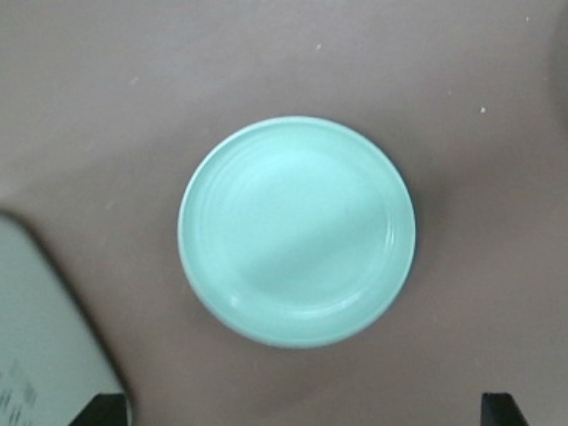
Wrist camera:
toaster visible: no
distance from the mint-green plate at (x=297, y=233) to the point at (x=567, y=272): 0.245 metres
